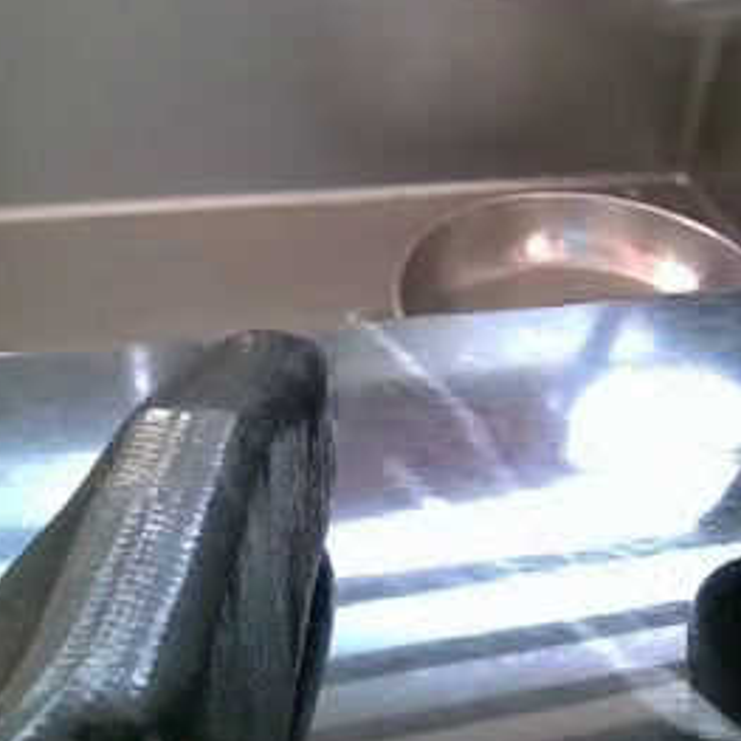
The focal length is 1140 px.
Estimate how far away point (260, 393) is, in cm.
8.4
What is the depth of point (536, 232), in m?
0.555
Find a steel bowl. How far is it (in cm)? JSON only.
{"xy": [550, 249], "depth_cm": 55.4}
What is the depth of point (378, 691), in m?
0.093
